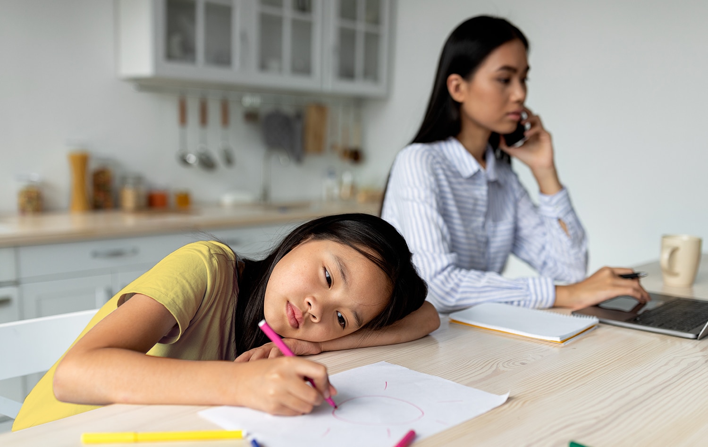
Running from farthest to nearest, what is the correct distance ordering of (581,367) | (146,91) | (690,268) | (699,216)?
(146,91)
(699,216)
(690,268)
(581,367)

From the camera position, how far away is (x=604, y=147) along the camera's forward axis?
2814 millimetres

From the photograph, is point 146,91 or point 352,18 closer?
point 146,91

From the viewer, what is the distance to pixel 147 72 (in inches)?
107

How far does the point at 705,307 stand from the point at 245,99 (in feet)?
8.65

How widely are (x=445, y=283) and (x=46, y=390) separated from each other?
0.81 meters

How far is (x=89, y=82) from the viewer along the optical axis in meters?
2.82

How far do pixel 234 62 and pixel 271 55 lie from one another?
27cm

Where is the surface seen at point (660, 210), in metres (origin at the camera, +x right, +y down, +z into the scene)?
(1.37, -0.06, 2.64)

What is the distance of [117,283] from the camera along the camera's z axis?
2.39 meters

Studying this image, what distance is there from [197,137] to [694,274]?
249cm

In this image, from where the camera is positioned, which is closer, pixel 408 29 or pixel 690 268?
pixel 690 268

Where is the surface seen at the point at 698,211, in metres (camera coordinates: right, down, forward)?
(1.47, -0.05, 2.51)

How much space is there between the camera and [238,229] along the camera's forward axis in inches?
109

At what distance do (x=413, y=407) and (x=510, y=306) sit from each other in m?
0.64

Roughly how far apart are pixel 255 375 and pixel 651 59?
259 centimetres

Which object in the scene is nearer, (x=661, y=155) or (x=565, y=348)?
(x=565, y=348)

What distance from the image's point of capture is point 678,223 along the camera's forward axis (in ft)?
8.47

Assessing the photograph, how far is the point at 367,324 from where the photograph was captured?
3.22 ft

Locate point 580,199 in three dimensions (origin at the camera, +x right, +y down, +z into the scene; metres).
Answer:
(1.12, -0.12, 2.92)

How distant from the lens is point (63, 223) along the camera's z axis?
2.39 metres

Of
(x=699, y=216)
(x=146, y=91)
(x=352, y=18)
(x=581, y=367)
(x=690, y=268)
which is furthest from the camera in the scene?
(x=352, y=18)

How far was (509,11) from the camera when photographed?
3.11 m
